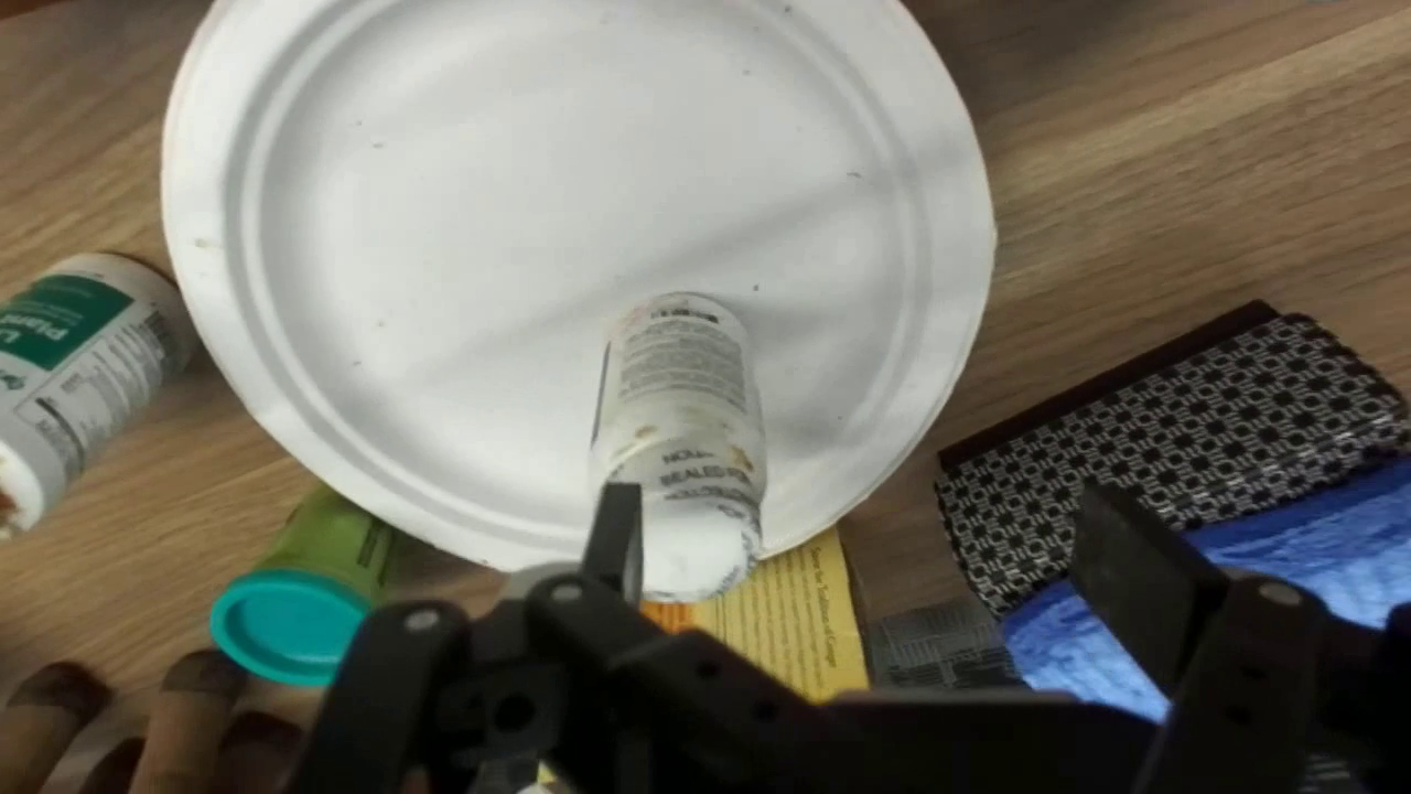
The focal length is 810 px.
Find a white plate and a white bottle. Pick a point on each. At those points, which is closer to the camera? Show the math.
White plate: pixel (496, 165), depth ≈ 21.7 cm
White bottle: pixel (682, 440), depth ≈ 18.8 cm
Comparison: 18.8 < 21.7
Closer: white bottle
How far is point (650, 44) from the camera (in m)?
0.199
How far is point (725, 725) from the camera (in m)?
0.083
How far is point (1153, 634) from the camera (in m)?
0.132
